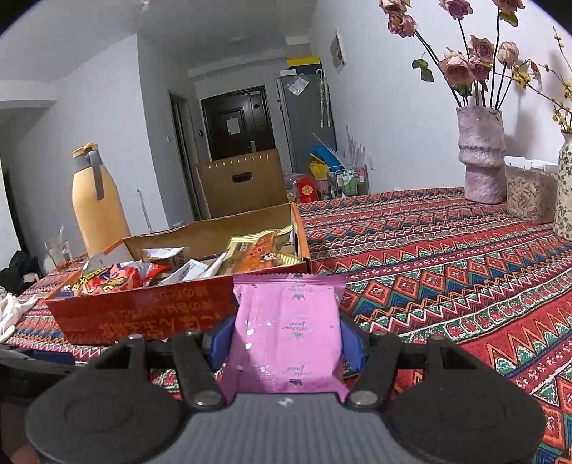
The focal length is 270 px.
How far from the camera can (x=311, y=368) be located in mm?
111

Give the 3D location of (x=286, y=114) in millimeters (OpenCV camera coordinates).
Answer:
(-2, -1640, 2745)

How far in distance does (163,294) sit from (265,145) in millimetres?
4807

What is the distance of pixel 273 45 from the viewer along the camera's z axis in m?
3.312

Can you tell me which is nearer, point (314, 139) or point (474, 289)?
point (474, 289)

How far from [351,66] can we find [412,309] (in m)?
2.092

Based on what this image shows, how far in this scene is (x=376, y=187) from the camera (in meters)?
1.821

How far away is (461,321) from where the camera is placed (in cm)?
20.3

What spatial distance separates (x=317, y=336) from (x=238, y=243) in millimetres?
258

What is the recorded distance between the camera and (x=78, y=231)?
2.679m

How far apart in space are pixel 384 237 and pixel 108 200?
645 mm

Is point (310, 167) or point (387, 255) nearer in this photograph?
point (387, 255)

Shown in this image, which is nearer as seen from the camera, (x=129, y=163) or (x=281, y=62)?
(x=129, y=163)

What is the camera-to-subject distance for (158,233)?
0.436 meters

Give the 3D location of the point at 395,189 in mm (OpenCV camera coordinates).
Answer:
(650, -410, 1472)

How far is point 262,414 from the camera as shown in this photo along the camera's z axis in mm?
51

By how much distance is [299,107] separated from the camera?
2.709 m
